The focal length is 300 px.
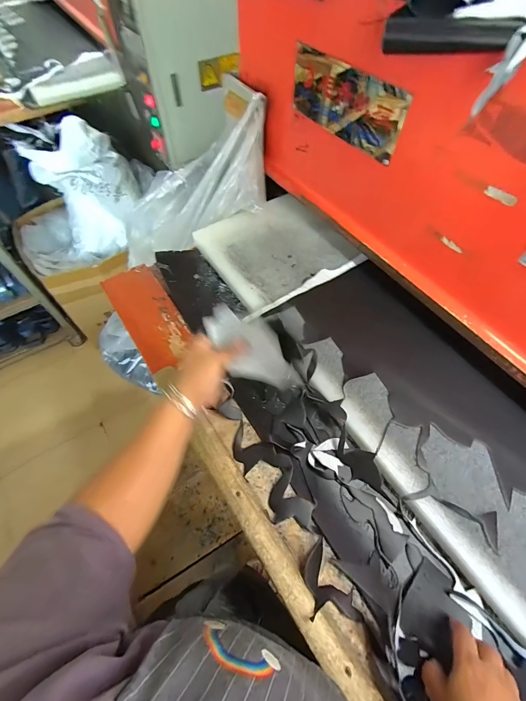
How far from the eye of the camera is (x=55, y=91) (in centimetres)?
118.6

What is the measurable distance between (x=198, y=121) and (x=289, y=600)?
1.368m

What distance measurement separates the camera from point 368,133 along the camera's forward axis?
1.762 feet

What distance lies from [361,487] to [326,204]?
594mm

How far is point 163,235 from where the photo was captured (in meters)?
0.974

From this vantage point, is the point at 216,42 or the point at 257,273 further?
the point at 216,42

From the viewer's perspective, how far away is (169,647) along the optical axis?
20.5 cm

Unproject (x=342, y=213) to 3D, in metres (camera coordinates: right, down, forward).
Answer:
(0.180, -0.308, 0.670)

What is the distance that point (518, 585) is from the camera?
1.301 ft

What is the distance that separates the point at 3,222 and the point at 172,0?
130.0cm

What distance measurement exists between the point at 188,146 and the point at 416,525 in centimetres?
133.4

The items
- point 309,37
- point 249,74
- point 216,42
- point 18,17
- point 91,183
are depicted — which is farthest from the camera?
point 18,17

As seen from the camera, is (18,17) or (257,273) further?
(18,17)

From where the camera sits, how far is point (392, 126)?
1.621 ft

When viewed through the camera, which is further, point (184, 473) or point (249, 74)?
point (184, 473)

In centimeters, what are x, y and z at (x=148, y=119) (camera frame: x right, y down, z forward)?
(-40.7, -82.0, 105.2)

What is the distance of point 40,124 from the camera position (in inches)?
47.05

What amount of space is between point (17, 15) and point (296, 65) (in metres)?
1.889

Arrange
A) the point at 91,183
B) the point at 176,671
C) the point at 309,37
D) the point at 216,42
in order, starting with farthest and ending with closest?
the point at 91,183 → the point at 216,42 → the point at 309,37 → the point at 176,671

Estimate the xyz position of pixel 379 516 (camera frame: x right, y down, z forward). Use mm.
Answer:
(183, 260, 466)

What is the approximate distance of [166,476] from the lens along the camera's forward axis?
37.9 cm

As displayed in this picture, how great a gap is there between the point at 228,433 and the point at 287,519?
0.533 ft

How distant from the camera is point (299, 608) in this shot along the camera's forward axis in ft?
1.191
